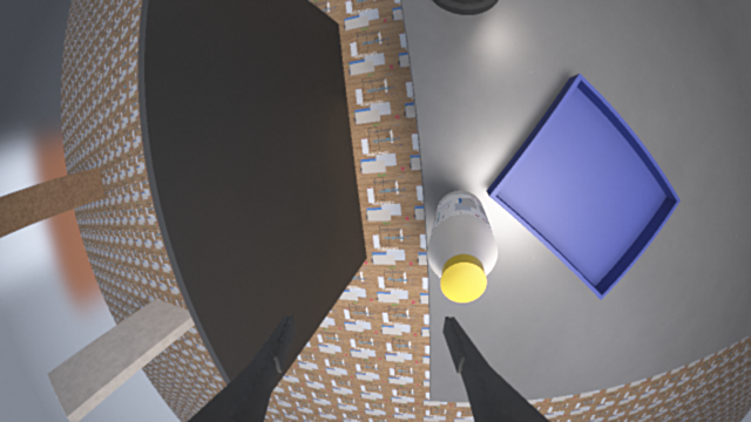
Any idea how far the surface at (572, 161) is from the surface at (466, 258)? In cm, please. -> 20
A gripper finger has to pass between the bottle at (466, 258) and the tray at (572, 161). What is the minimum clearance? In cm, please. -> 1
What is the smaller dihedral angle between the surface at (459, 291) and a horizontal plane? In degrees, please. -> 0
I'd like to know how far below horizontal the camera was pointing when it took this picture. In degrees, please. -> 67
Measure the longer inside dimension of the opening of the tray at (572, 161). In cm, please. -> 20
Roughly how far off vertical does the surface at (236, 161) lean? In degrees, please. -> 0
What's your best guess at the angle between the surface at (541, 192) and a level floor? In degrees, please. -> 0
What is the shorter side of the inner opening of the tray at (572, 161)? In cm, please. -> 16
